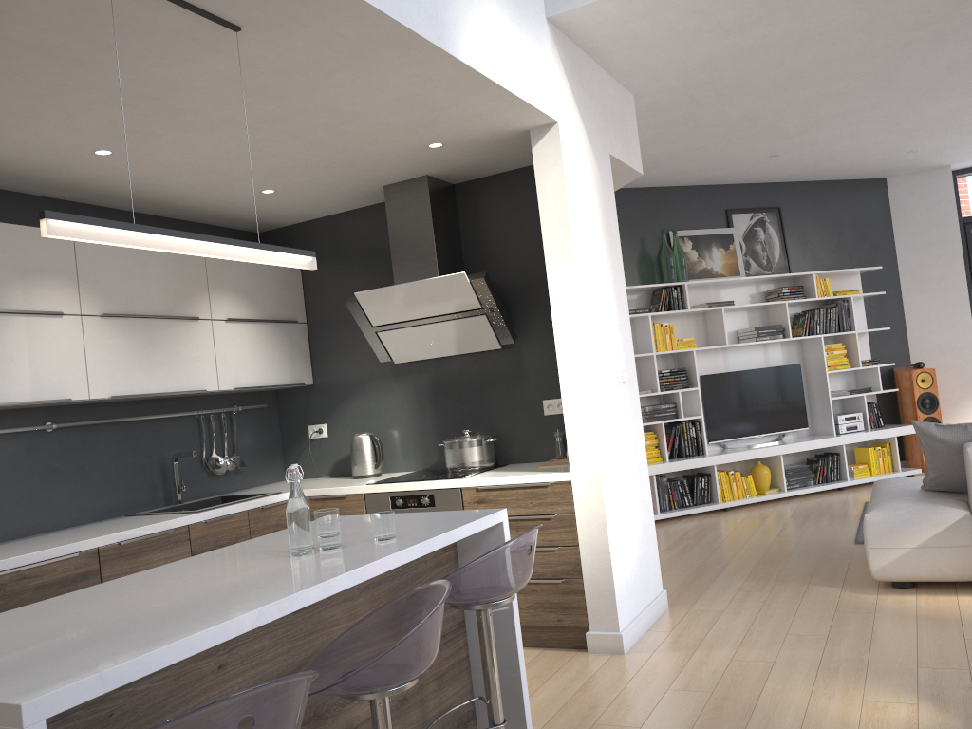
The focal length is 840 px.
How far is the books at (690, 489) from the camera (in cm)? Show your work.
Endpoints: (688, 474), (694, 505)
Actual span ≈ 28.1 cm
Span in pixels = √((694 − 688)² + (505 − 474)²) = 32 px
Depth = focal length × actual span ÷ span in pixels = 840 × 28.1 ÷ 32 = 737.6 cm
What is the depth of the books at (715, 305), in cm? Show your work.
Endpoints: (691, 306), (734, 302)
Actual span ≈ 39.5 cm
Span in pixels = √((734 − 691)² + (306 − 302)²) = 43 px
Depth = focal length × actual span ÷ span in pixels = 840 × 39.5 ÷ 43 = 771.6 cm
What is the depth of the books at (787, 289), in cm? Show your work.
Endpoints: (767, 291), (803, 288)
Actual span ≈ 35.3 cm
Span in pixels = √((803 − 767)² + (291 − 288)²) = 36 px
Depth = focal length × actual span ÷ span in pixels = 840 × 35.3 ÷ 36 = 823.7 cm
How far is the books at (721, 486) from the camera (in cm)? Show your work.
Endpoints: (719, 471), (725, 502)
Actual span ≈ 28.8 cm
Span in pixels = √((725 − 719)² + (502 − 471)²) = 32 px
Depth = focal length × actual span ÷ span in pixels = 840 × 28.8 ÷ 32 = 756.0 cm
